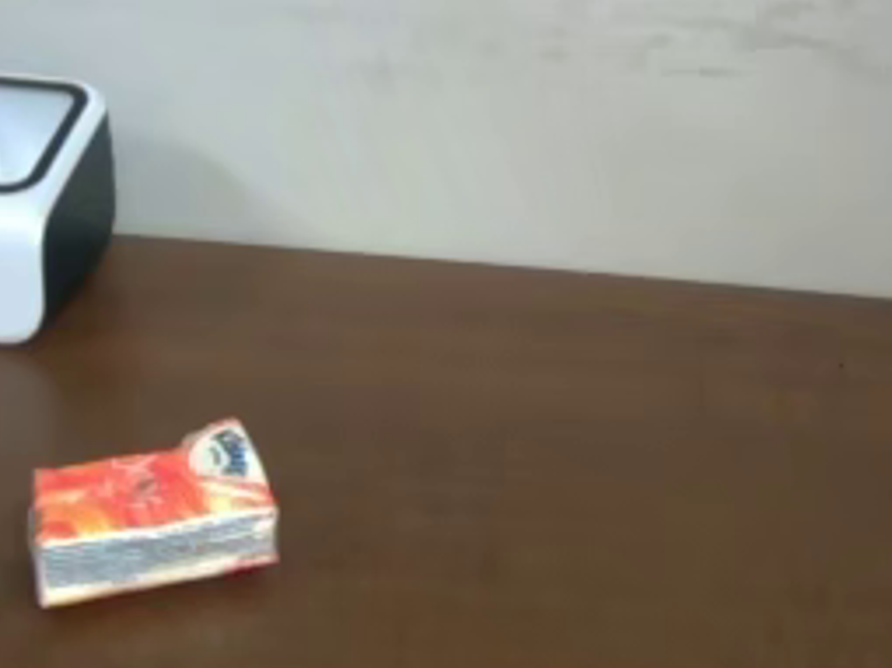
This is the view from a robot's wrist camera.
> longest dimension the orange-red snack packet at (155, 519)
7.1 centimeters
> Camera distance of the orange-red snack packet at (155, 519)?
35.6 centimeters
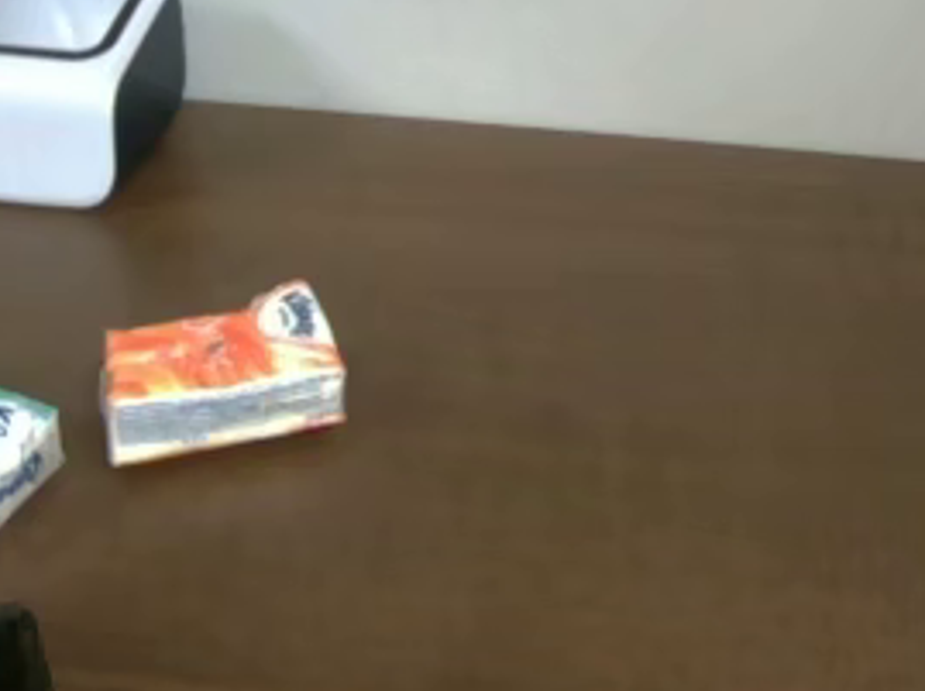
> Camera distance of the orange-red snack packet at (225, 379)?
35.7 centimeters
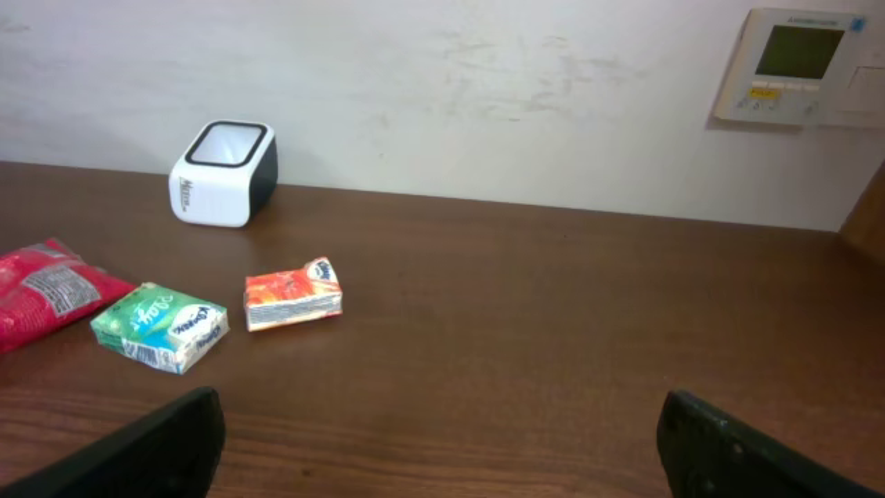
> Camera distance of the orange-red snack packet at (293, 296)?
35.7 centimeters
